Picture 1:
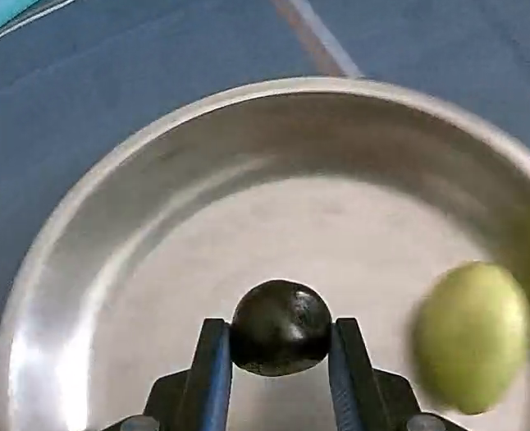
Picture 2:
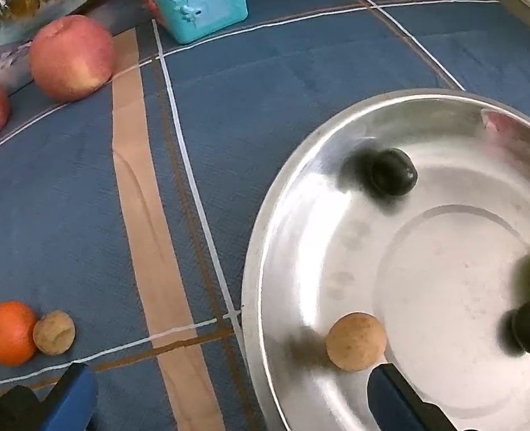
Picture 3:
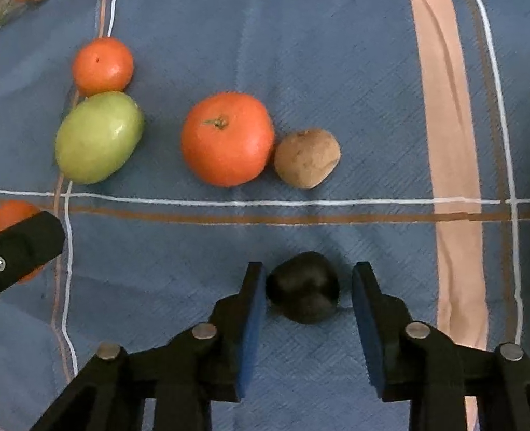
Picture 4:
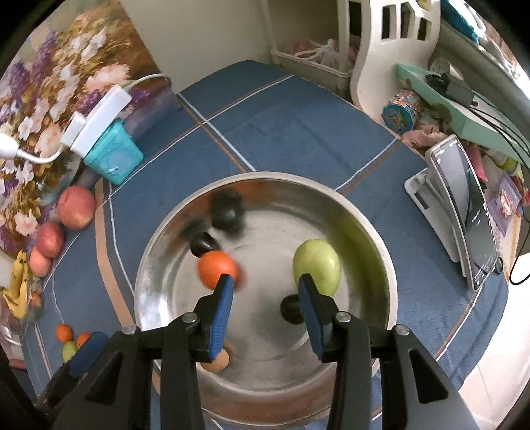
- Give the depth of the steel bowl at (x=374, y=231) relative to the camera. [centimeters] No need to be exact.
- Its depth is about 15 cm.
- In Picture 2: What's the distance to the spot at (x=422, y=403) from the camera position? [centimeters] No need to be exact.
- Close to 8 cm.
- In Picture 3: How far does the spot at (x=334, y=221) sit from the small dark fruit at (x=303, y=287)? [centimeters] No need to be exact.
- Just about 3 cm.
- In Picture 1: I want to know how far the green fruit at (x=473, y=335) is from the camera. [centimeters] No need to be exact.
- It's 16 cm away.
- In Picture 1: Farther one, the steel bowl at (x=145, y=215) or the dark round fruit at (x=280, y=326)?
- The more distant is the steel bowl.
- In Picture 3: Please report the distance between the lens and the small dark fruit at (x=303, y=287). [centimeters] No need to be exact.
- 12 cm from the camera.
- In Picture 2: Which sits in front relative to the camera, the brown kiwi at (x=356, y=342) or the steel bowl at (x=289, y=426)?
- The steel bowl.
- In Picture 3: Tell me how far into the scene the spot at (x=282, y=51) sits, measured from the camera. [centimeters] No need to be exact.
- Approximately 15 cm.
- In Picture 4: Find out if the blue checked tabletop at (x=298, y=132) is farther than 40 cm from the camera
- Nope
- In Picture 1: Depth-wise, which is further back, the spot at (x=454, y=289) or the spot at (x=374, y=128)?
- The spot at (x=374, y=128) is farther.
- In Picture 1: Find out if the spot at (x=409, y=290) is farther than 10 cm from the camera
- Yep
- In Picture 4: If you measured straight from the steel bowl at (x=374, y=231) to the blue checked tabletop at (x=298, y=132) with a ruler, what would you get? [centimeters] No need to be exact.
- The distance is about 16 cm.
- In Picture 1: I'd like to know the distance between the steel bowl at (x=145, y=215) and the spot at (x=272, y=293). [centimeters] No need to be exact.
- Roughly 10 cm.
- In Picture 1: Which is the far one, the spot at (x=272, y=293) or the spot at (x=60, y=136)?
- The spot at (x=60, y=136) is further.
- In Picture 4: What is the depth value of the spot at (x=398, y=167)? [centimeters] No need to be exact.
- Roughly 20 cm.
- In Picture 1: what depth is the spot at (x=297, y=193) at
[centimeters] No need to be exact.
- Roughly 21 cm.
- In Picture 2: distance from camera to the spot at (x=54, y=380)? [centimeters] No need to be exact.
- That's 16 cm.
